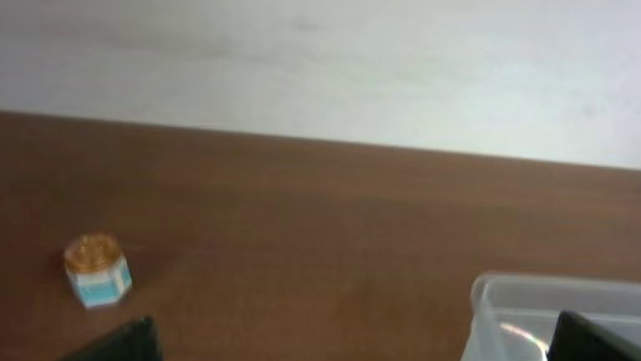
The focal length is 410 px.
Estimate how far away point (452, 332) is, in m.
0.366
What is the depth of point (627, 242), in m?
0.517
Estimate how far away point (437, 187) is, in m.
0.570
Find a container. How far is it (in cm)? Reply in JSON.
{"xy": [97, 268], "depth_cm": 32.1}
